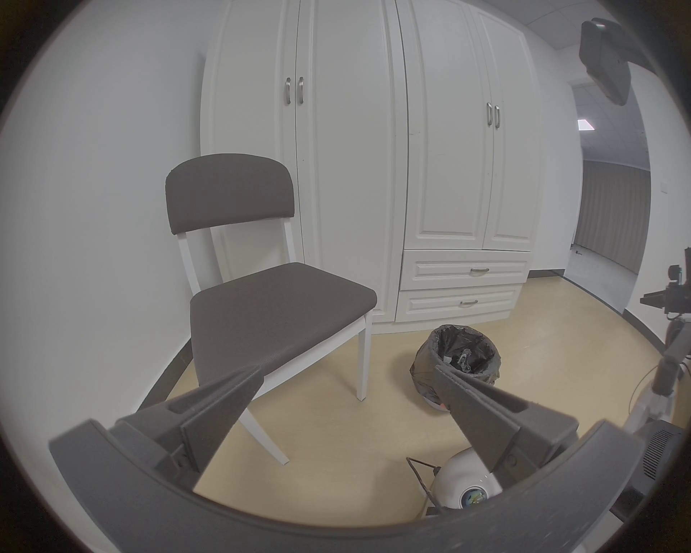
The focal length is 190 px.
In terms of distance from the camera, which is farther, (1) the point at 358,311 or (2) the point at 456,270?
(2) the point at 456,270

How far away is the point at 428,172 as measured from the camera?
610 millimetres

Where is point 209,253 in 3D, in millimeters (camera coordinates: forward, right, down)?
(804, -679, -122)

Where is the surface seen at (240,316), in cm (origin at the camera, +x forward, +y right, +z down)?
(34.3, -21.0, 7.9)

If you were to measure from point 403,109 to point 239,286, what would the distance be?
2.638 feet

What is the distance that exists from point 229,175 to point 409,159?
600 mm

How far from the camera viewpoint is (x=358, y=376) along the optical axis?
546 millimetres

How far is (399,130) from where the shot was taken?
1.787ft

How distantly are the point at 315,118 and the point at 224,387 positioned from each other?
755 millimetres

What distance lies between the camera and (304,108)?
50.1 centimetres

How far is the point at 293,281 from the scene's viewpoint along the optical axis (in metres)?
0.501

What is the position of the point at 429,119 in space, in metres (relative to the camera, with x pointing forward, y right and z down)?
(0.522, 0.314, -0.585)

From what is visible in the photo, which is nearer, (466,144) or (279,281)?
(279,281)

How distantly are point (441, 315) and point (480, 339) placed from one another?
35.0 cm

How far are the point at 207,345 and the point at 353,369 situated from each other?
23.80 inches

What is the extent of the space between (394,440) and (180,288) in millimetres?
1059

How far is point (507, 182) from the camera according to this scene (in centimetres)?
61.1

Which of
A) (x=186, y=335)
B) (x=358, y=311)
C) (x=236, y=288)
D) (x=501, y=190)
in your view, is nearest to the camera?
(x=358, y=311)

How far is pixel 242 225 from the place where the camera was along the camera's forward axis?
666 mm

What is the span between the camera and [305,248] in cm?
72.0

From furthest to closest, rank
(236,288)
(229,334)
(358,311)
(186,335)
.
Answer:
1. (186,335)
2. (236,288)
3. (358,311)
4. (229,334)

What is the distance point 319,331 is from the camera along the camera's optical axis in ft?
1.033

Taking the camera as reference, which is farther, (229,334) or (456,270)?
(456,270)
